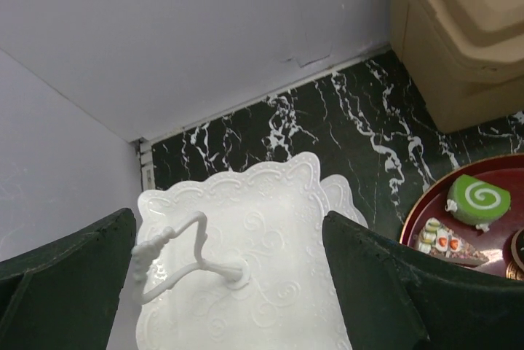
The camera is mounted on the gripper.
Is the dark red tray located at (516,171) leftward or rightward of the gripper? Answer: I'm going with right.
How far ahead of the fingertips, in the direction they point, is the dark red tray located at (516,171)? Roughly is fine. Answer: Around 18 cm forward.
